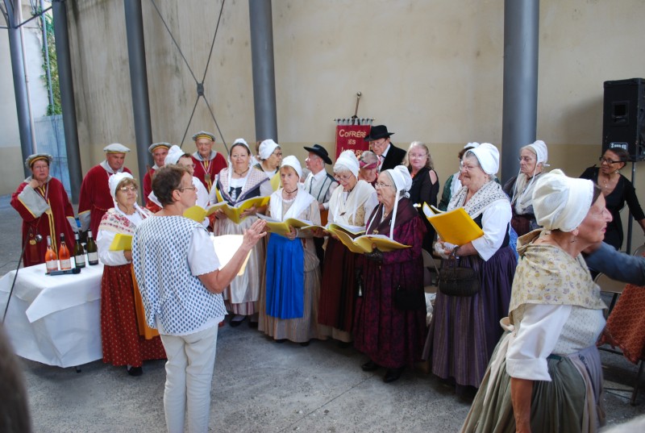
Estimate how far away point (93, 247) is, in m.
4.13
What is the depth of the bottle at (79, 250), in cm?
413.3
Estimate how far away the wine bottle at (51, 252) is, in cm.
396.5
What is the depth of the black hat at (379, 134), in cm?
470.0
